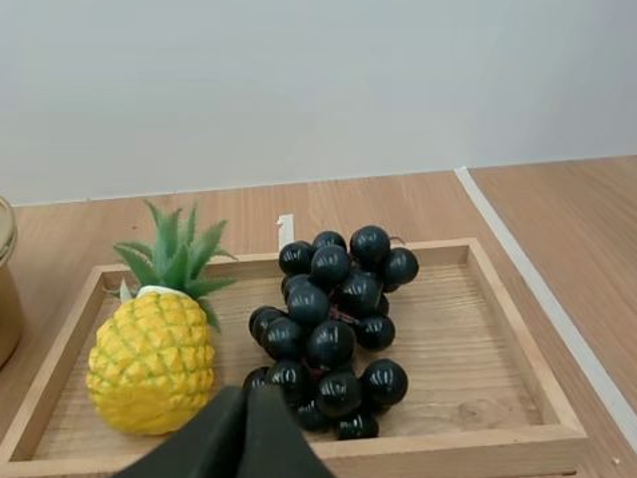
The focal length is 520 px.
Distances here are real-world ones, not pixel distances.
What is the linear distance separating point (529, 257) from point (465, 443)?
0.191 meters

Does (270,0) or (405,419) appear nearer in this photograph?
(405,419)

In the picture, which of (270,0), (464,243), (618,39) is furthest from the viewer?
(618,39)

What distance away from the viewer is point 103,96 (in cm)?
43.5

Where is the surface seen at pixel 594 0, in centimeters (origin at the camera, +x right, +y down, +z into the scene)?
(22.0, -19.0, 42.3)

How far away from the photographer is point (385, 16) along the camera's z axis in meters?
0.418

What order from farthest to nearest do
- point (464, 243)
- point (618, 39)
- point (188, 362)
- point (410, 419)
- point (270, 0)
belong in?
point (618, 39), point (270, 0), point (464, 243), point (410, 419), point (188, 362)

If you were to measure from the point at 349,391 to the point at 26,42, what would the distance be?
37.9 cm

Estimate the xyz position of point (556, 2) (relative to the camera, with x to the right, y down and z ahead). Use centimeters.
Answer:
(18.8, -18.8, 42.2)

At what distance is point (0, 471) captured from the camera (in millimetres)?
217

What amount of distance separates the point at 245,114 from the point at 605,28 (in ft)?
1.006

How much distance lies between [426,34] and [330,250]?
24.3 cm

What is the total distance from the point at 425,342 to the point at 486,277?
5.8 cm

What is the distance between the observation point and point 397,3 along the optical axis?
16.26 inches

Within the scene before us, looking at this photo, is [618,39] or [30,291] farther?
[618,39]

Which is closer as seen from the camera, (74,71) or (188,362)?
(188,362)

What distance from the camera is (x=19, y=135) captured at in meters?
0.448

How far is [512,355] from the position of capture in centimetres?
27.3

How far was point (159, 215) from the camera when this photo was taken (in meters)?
0.300

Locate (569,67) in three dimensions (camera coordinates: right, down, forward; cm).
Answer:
(21.4, -14.6, 45.1)

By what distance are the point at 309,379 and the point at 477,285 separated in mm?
148

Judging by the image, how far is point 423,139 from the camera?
1.562ft

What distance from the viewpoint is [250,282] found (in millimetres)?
348
